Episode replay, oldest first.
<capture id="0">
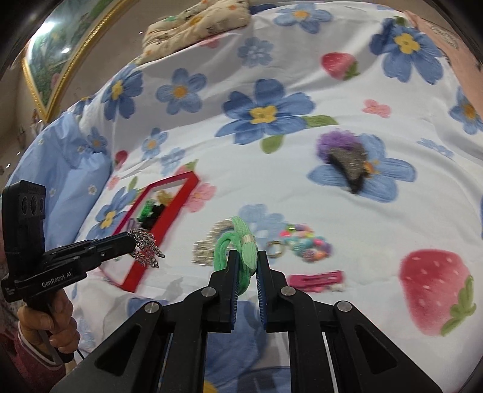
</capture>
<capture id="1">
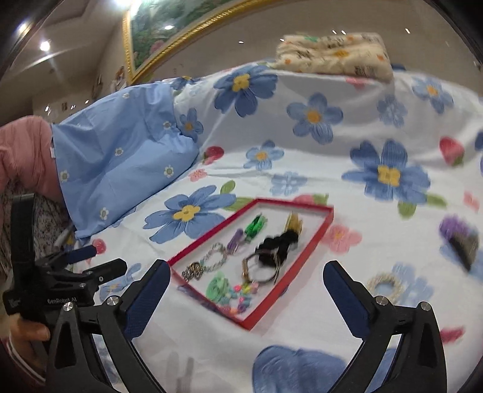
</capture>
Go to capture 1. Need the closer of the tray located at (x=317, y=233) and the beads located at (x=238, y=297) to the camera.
The beads

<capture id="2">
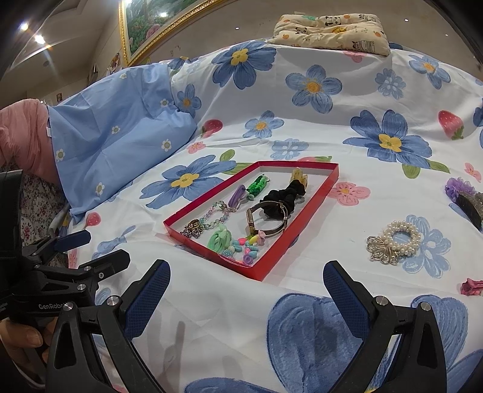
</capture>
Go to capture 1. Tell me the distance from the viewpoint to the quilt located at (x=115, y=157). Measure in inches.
Approx. 27.2 in

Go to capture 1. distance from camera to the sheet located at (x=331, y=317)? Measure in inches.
Approx. 7.3 in

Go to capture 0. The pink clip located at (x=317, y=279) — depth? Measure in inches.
Approx. 6.7 in

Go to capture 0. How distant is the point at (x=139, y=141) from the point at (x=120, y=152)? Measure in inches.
Approx. 5.9 in

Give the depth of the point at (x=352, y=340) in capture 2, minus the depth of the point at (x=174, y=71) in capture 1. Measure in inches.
-34.5 in

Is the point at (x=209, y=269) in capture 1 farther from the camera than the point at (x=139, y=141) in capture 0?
No

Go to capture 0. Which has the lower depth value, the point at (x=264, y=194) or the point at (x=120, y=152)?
The point at (x=264, y=194)

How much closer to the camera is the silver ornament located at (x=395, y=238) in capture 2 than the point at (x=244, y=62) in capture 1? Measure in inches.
21.0 in

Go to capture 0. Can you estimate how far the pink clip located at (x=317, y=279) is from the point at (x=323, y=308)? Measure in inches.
Approx. 4.3 in

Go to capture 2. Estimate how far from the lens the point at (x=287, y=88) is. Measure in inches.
Approx. 20.4 in

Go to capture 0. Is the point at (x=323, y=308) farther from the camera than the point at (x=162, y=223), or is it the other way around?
The point at (x=162, y=223)

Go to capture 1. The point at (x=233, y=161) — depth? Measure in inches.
Approx. 27.5 in

